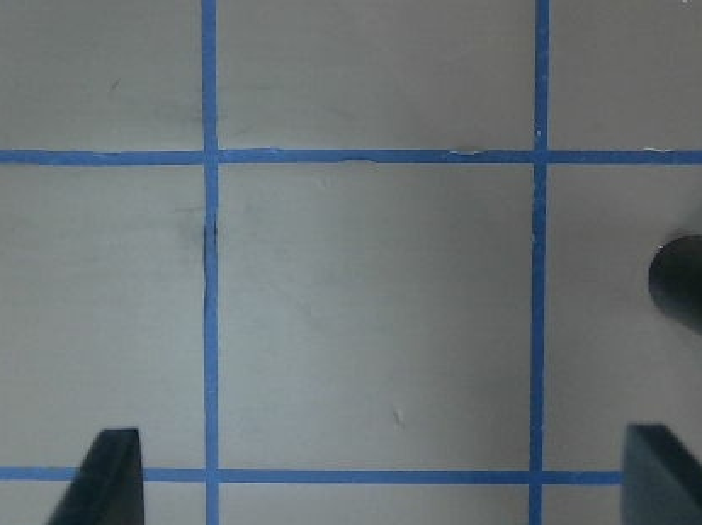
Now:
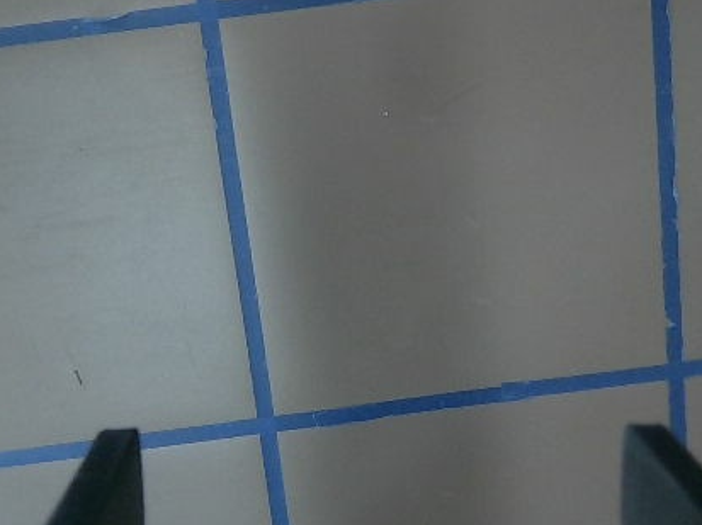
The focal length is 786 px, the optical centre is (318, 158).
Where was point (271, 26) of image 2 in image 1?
[584, 173]
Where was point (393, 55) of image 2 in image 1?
[671, 205]
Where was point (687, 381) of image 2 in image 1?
out of view
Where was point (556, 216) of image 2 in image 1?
out of view
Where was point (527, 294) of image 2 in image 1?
out of view
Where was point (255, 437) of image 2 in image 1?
[524, 487]
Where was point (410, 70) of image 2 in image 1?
[682, 218]
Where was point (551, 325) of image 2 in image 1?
out of view
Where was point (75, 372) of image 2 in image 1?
[394, 414]
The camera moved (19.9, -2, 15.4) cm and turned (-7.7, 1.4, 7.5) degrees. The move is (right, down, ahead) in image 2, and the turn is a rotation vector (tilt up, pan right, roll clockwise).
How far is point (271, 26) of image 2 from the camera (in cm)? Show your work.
Match in image 1: (584, 173)
Lens distortion: small
With the camera's turn undone = (584, 173) rotated by (7.7, -1.4, -7.5) degrees = (558, 34)
Parallax in x = 558 - 271 = 287 px
Pixels from centre = 558 - 318 = 240 px
Depth = (focal length * move right - pixels from centre * move ahead) / parallax = (786 * 19.9 - 240 * 15.4) / 287 = (15641.4 - 3696) / 287 = 11945.4 / 287 = 41.6 cm
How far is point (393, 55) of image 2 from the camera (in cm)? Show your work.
Match in image 1: (671, 205)
Lens distortion: small
With the camera's turn undone = (671, 205) rotated by (7.7, -1.4, -7.5) degrees = (646, 55)
Parallax in x = 646 - 393 = 253 px
Pixels from centre = 646 - 318 = 328 px
Depth = (focal length * move right - pixels from centre * move ahead) / parallax = (786 * 19.9 - 328 * 15.4) / 253 = (15641.4 - 5051.2) / 253 = 10590.2 / 253 = 41.9 cm
